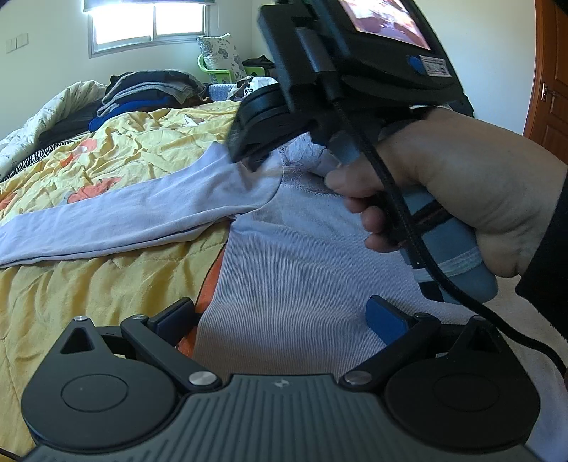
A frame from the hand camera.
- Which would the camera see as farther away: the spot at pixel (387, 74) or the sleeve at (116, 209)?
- The sleeve at (116, 209).
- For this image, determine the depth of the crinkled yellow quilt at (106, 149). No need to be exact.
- 36 cm.
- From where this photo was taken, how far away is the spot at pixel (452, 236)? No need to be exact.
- 10 cm.
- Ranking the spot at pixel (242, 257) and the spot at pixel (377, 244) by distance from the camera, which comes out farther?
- The spot at pixel (242, 257).
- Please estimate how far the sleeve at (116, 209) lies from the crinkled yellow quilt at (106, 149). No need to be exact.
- 23 cm.
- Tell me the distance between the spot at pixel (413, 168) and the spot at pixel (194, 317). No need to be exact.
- 13 cm.
